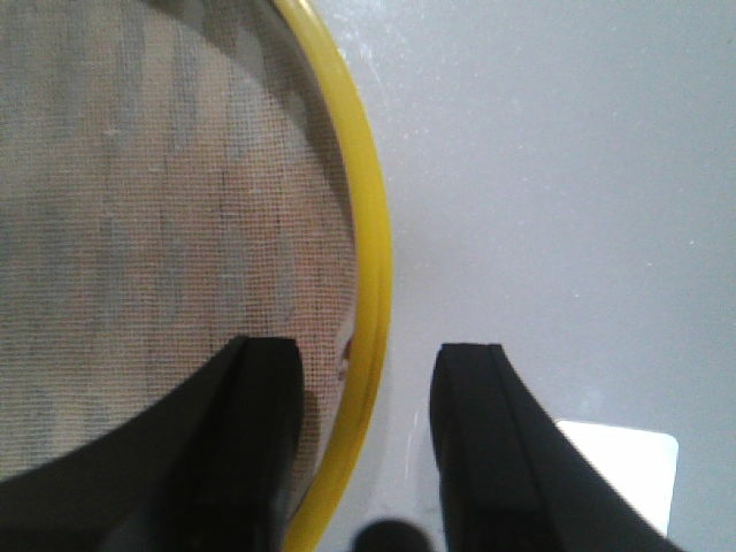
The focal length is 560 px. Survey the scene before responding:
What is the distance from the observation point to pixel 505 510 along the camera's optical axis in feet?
0.23

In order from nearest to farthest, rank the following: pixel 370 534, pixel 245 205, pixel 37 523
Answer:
1. pixel 37 523
2. pixel 245 205
3. pixel 370 534

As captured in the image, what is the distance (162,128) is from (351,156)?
0.212ft

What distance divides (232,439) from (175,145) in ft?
0.32

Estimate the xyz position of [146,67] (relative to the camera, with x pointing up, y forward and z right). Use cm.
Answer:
(5.0, 15.6, -6.1)

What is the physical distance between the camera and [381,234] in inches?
4.83

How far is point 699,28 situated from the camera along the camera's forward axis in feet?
0.61

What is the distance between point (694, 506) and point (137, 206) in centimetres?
19.4

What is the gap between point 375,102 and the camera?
18.8 cm

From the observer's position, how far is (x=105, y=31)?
0.16 m

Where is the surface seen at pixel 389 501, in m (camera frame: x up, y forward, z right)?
(-0.081, 0.182, 0.006)

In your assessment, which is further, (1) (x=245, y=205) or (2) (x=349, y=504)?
(2) (x=349, y=504)

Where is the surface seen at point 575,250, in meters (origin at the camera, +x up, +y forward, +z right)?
(0.000, 0.185, 0.068)

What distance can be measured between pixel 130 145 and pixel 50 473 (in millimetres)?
107

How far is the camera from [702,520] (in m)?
0.18

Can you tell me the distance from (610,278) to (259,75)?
0.13m

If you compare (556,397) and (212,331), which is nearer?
(212,331)

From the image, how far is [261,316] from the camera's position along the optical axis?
0.505 ft

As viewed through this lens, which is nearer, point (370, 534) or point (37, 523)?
point (37, 523)

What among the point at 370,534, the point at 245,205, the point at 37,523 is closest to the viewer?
the point at 37,523

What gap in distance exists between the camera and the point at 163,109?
0.15 m

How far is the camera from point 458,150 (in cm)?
18.7

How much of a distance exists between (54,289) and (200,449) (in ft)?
0.33
